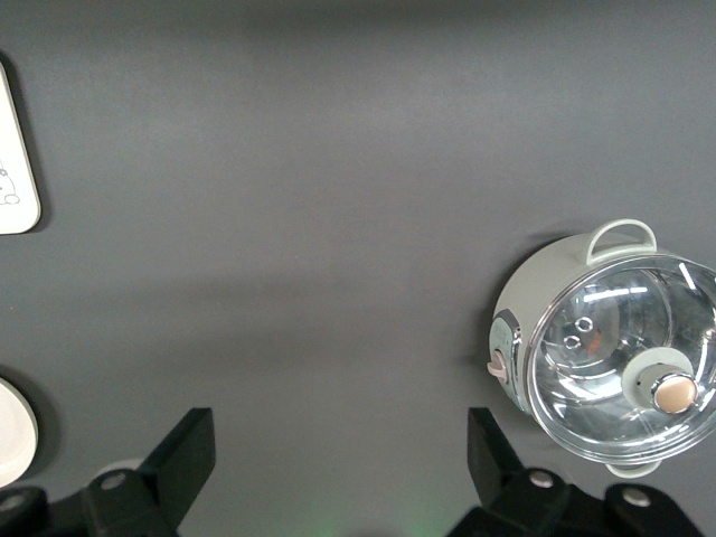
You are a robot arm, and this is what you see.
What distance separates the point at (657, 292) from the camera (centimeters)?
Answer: 48.1 centimeters
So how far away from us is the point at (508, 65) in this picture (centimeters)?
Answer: 50.4 centimeters
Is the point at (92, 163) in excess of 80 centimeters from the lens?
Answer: No
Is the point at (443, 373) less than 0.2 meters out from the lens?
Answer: No
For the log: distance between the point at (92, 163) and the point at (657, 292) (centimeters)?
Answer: 68.4 centimeters
